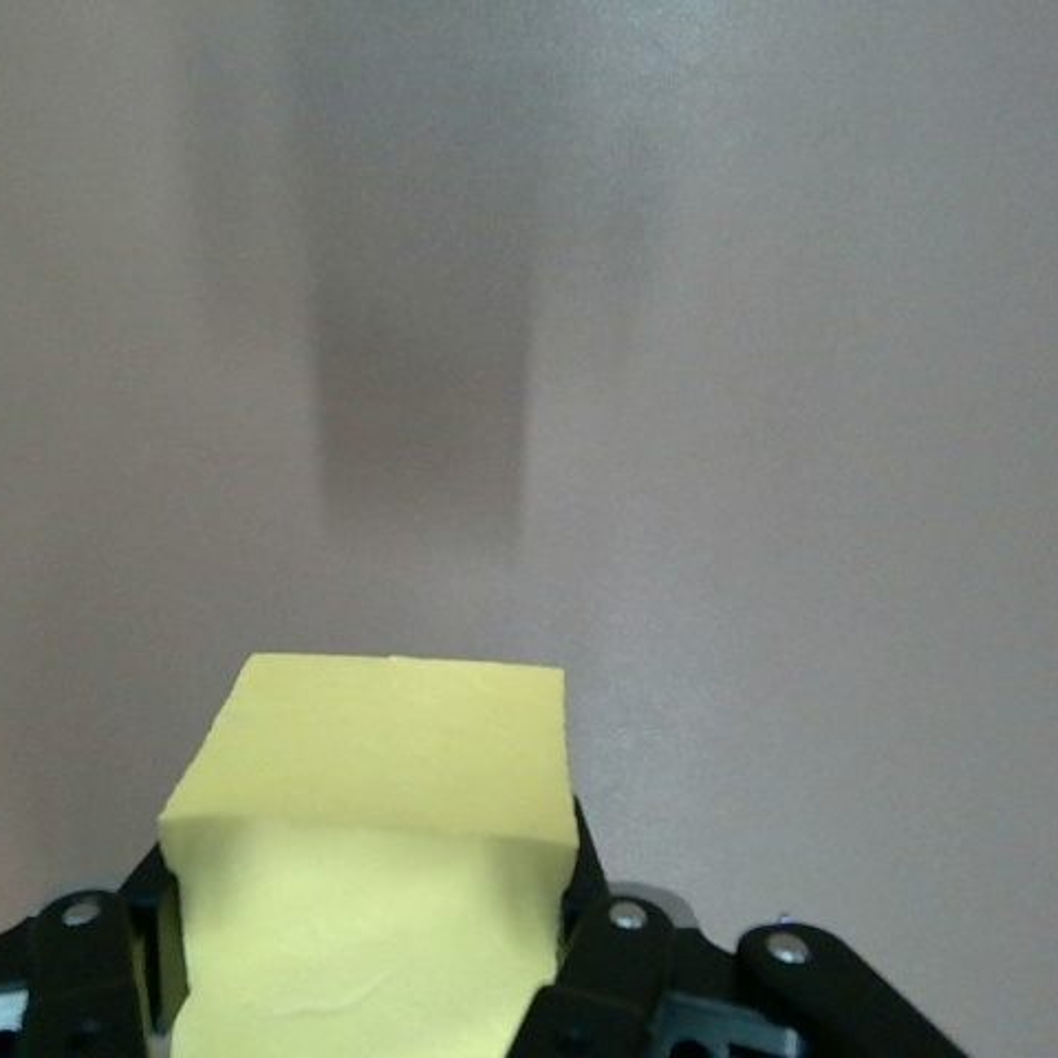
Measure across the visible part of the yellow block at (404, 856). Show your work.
Real span ~ 6.1 cm
Edges: (166, 856), (574, 856)
Apparent span = 574 - 166 = 408 px
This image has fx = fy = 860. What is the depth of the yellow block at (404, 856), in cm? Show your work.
Distance from the camera = focal length * real span / apparent span = 860 * 6.1 / 408 = 12.9 cm
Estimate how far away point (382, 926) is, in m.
0.125
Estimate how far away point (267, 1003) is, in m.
0.130
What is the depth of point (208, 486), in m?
0.301
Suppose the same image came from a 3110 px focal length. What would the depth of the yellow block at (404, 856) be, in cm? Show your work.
Distance from the camera = focal length * real span / apparent span = 3110 * 6.1 / 408 = 46.5 cm
